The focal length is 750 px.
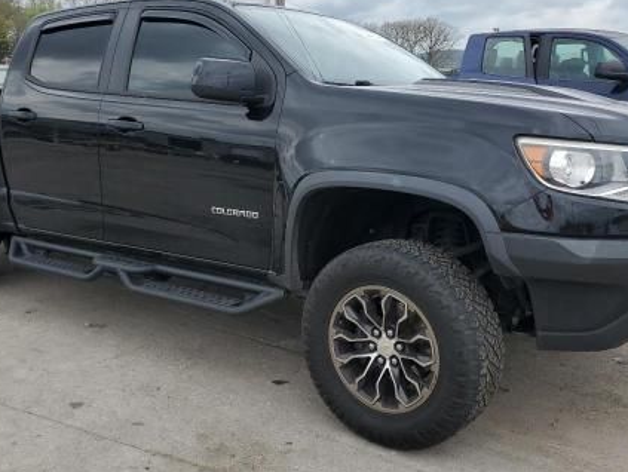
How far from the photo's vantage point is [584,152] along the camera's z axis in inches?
104

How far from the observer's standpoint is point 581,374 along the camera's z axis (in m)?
3.85

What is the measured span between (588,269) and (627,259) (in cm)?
13

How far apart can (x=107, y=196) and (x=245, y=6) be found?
1.21 m

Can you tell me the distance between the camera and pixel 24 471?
2789 millimetres

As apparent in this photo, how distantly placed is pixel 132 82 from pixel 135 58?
0.45 ft

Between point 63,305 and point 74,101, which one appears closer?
point 74,101

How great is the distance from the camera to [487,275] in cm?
325

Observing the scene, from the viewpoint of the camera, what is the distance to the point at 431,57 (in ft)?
33.0

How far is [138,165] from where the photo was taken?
12.2 feet

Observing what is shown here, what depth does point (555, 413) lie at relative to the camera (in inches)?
135

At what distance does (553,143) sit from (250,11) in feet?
5.61

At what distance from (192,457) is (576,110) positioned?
1.95 m

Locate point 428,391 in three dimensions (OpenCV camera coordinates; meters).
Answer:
(0.43, 0.58, 2.88)

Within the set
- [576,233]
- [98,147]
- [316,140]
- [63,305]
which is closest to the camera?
[576,233]

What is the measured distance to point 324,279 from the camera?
10.1 ft

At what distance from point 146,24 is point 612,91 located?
560cm

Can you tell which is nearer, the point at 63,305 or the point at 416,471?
the point at 416,471

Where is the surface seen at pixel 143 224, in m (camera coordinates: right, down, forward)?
(-0.87, -0.06, 3.79)

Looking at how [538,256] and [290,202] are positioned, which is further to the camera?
[290,202]

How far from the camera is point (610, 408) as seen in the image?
11.4 ft

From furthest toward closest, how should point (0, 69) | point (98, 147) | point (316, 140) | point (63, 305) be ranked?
point (0, 69)
point (63, 305)
point (98, 147)
point (316, 140)

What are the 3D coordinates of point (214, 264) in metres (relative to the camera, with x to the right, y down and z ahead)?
(-0.48, 0.14, 3.59)
